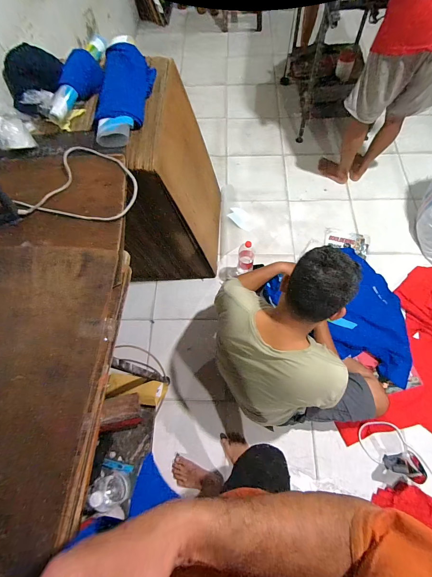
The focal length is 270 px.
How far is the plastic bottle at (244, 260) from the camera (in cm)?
139.3
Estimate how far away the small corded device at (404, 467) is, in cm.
109.3
